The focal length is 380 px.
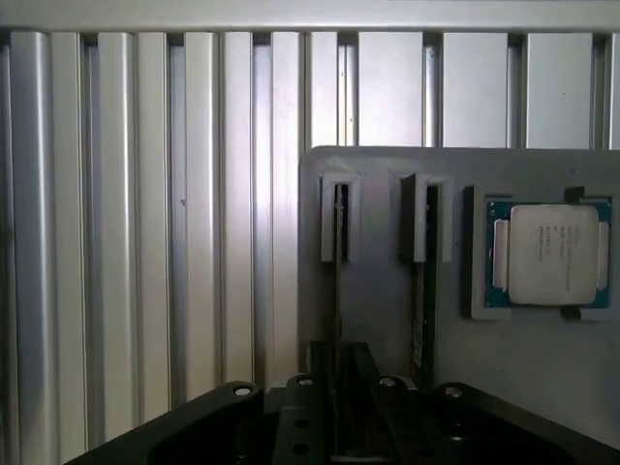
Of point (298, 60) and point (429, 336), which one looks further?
point (298, 60)

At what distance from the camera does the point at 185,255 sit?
18.3 centimetres

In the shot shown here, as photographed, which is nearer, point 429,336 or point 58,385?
point 429,336

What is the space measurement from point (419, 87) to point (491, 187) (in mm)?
57

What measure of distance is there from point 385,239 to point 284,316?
0.059 meters

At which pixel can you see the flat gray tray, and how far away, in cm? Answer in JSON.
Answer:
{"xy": [378, 243], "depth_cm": 17.1}

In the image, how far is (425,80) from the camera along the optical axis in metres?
0.180

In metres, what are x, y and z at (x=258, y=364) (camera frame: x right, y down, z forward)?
(-0.025, 0.061, 0.183)

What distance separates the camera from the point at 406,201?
0.163 metres

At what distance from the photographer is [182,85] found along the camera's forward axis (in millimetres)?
181

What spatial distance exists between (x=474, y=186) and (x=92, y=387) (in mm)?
200

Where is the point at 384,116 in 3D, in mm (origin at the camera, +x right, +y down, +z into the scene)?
(35, -56, 178)

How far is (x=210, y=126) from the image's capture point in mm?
179

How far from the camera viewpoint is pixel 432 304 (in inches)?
5.78

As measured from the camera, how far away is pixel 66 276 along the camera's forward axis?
18.0 centimetres

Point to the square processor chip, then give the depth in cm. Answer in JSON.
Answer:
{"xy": [549, 254], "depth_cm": 15.8}

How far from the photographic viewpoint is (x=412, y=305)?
0.172 meters

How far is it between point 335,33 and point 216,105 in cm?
6.5
